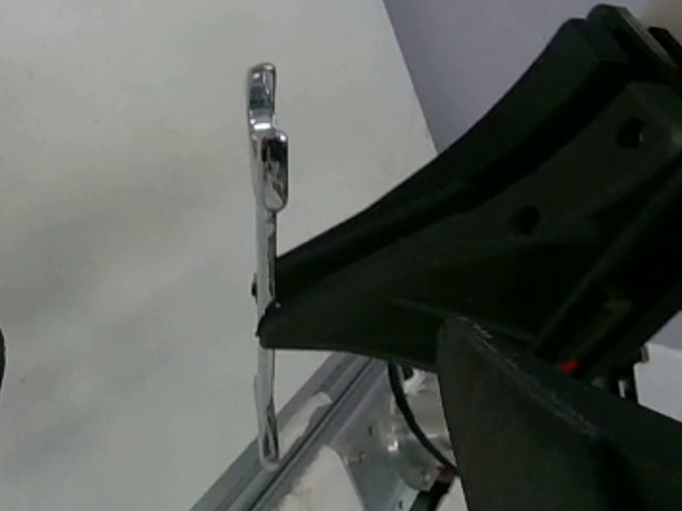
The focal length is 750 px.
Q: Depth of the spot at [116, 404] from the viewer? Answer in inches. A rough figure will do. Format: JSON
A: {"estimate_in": 14}
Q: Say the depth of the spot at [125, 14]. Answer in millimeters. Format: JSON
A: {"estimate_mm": 404}
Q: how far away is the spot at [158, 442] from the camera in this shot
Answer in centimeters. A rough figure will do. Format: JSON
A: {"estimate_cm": 36}
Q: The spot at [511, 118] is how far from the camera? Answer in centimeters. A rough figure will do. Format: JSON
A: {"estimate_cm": 21}
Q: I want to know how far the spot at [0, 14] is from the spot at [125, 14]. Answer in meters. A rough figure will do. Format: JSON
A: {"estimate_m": 0.09}
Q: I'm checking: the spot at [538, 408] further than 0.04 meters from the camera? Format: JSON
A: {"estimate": true}
